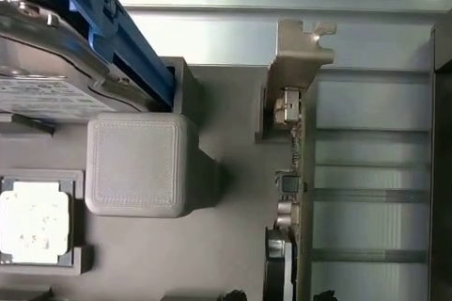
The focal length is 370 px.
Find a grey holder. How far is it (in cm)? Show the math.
Pixel: (148, 168)
Edge pixels: (151, 114), (151, 216)
Span in the image = 216 − 114 = 102 px
Actual span ≈ 2.8 cm
Distance from the camera = focal length × actual span / span in the image = 370 × 2.8 / 102 = 10.2 cm
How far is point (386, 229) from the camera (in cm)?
24.3
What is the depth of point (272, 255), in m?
0.164
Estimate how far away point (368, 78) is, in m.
0.243
